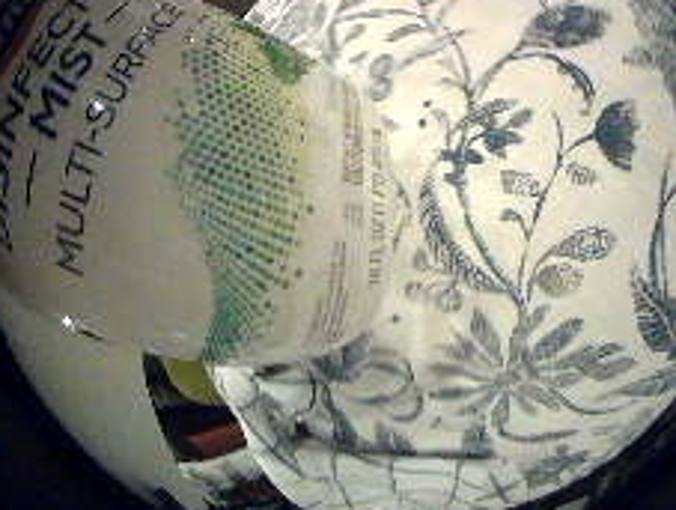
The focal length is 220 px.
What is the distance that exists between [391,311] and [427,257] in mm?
47

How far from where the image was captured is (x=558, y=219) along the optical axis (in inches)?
3.17

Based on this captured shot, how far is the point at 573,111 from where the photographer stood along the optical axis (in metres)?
0.06

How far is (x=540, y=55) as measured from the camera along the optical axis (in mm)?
56

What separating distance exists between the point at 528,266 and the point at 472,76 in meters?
0.12

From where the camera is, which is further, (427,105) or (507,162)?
(427,105)

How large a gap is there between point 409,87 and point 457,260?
0.382ft

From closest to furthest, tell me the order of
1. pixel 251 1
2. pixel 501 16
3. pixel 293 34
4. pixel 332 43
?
pixel 501 16 < pixel 332 43 < pixel 293 34 < pixel 251 1

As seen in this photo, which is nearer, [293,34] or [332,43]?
[332,43]

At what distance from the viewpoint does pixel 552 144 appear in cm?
7.2

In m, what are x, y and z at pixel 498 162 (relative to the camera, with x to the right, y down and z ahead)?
(0.085, -0.043, 0.093)

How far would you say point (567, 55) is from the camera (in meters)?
0.05

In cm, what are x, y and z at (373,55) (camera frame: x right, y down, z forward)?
(2.4, -15.1, 12.5)

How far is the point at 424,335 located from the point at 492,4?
22.7 centimetres

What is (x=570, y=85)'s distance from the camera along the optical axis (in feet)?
0.17

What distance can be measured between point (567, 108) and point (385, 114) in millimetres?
116

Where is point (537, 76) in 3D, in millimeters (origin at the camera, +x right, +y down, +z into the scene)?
(109, -85, 63)

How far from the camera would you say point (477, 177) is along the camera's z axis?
10.2 cm

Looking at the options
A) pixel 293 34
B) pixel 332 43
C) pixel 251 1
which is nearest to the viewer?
pixel 332 43

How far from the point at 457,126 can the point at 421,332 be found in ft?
0.43

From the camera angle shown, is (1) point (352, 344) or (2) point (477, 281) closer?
(2) point (477, 281)

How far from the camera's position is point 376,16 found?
113 mm

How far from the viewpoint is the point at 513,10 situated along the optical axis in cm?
5.2
